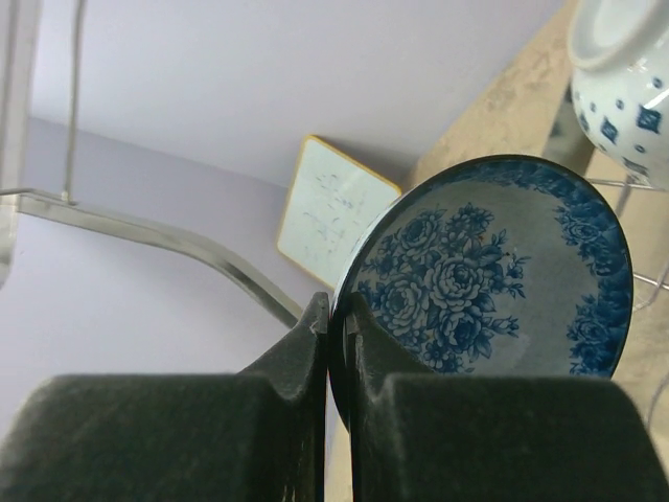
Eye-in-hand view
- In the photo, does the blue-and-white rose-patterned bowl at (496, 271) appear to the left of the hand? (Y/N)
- N
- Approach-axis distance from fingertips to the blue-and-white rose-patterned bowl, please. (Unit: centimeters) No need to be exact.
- around 2 centimetres
